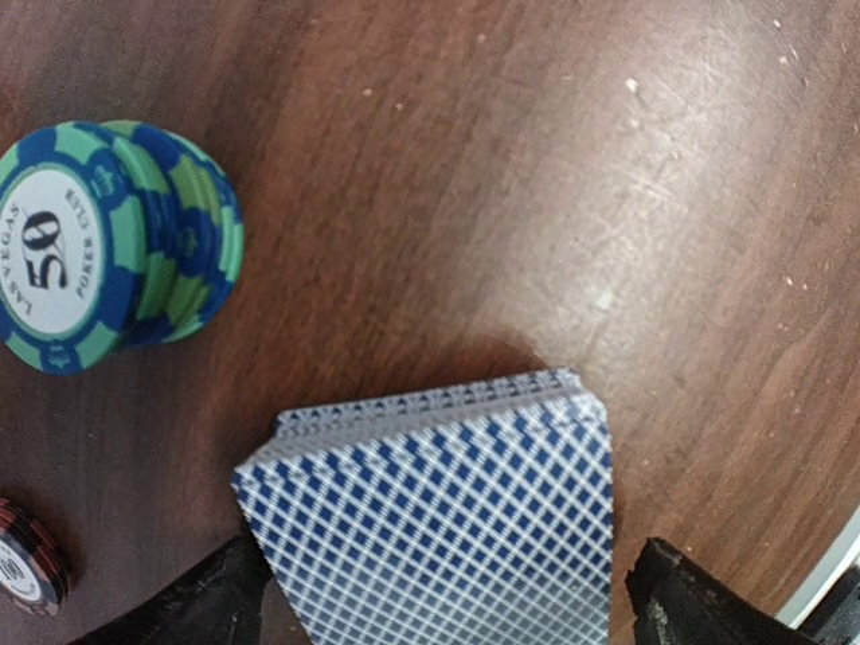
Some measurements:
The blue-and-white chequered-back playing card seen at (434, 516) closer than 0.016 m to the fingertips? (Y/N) N
